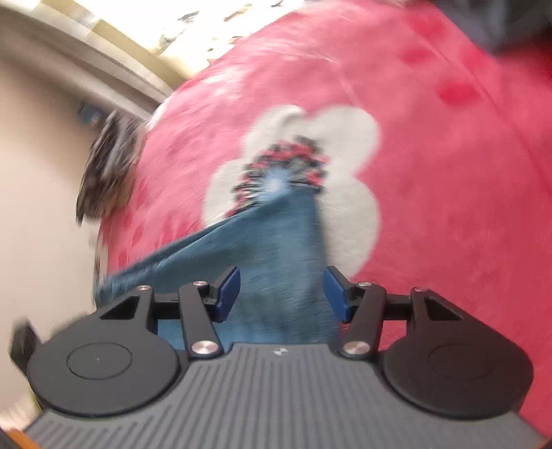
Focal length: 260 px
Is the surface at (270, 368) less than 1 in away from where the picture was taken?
No.
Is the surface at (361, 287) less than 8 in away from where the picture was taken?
Yes.
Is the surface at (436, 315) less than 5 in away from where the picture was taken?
Yes.
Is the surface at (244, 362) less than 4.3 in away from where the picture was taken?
Yes.
